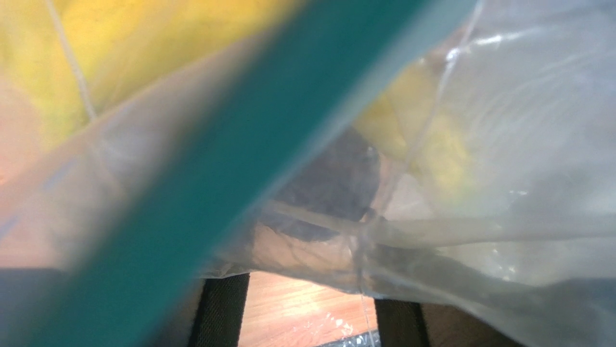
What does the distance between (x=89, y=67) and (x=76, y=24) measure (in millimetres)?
16

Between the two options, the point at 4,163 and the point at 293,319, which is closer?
the point at 4,163

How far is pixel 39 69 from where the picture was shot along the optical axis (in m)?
0.12

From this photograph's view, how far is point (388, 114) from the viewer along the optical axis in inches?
6.59

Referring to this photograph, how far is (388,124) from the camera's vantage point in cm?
16.8

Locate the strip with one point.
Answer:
(238, 166)

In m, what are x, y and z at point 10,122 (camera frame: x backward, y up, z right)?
(-0.128, 0.022, -0.125)

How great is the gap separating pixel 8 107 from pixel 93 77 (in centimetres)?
3.6

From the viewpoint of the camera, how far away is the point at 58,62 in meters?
0.12

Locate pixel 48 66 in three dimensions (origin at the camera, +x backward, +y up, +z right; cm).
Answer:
(-12.2, 4.4, -10.4)

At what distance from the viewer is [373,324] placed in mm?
293

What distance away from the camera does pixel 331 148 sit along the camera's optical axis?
16.4cm

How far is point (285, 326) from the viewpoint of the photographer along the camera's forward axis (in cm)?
25.4

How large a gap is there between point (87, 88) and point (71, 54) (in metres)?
0.01

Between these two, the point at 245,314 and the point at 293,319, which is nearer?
the point at 245,314

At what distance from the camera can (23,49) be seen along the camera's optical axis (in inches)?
4.63
